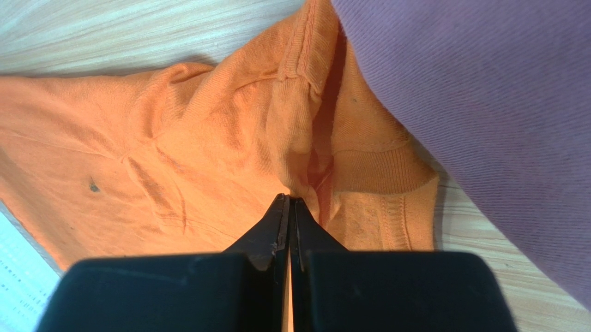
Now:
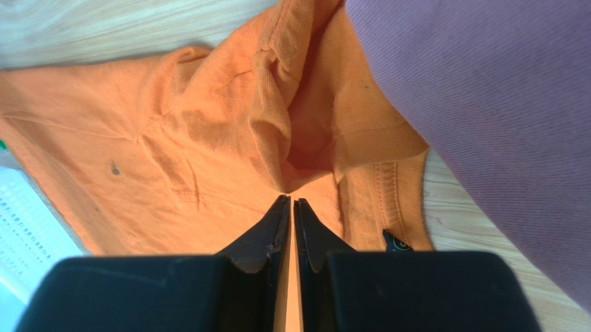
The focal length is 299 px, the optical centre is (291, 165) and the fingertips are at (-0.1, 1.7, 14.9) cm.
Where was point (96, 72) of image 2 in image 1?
[73, 88]
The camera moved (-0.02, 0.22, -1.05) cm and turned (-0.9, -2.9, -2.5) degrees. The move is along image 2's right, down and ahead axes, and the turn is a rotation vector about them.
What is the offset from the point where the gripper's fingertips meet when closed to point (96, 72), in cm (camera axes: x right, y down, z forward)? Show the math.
Same point in image 1: (73, 88)
Lens distortion: small
Corrected for the turn = (73, 88) rotated by (0.9, 2.9, 2.5) degrees = (98, 77)
Parallax in y = 77 − 72 = 5 px, too small to triangulate
Estimated depth ≈ 23.1 cm
Right of the camera ≈ -15.3 cm
Down from the camera ≈ -7.3 cm
From the fingertips = (right, down, depth) − fingertips = (-15.3, -7.3, 23.1) − (-0.1, 1.7, 14.9) = (-15.2, -9.0, 8.2) cm
Between the fingers? no
